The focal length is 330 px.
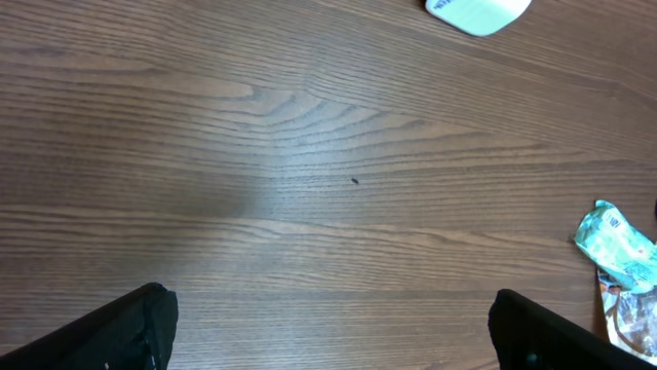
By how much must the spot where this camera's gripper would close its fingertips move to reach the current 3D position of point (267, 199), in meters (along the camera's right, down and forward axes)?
(-0.058, -0.020, 0.223)

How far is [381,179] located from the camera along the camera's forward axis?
0.355m

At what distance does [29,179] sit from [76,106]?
0.220 feet

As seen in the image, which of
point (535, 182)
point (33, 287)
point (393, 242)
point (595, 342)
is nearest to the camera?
point (595, 342)

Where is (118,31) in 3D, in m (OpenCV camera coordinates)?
(-0.172, -0.125, 0.268)

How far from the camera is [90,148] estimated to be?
0.269m

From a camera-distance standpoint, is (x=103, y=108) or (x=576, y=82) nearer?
(x=103, y=108)

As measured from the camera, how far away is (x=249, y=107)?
30.6cm

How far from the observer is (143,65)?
276 mm

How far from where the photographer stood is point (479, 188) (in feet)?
1.306

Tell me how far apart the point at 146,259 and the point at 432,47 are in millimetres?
354

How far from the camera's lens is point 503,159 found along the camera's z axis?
0.406 m

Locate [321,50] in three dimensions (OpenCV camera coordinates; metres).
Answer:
(-0.008, -0.131, 0.323)

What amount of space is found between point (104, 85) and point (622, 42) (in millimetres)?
625

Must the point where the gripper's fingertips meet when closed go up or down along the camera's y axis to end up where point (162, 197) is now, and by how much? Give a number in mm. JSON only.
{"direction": "up", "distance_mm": 23}

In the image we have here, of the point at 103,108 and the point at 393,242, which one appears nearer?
the point at 103,108

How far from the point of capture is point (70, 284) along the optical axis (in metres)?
0.273

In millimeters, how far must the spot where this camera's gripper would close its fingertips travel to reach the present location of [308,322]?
271

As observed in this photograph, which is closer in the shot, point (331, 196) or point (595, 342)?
point (595, 342)

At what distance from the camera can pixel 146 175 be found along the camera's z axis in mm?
284

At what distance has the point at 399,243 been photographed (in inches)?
14.54

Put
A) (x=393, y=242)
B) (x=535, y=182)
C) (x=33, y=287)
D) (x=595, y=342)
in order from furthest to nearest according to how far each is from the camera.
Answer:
(x=535, y=182) → (x=393, y=242) → (x=33, y=287) → (x=595, y=342)

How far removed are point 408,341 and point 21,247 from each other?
381mm

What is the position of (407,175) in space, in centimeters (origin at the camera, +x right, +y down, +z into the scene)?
(8.4, -1.1, 36.4)

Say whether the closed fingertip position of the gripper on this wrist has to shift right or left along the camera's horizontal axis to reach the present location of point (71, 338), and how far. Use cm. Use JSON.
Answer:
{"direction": "left", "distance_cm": 4.8}

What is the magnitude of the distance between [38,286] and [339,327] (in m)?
0.270

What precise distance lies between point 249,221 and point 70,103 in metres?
0.173
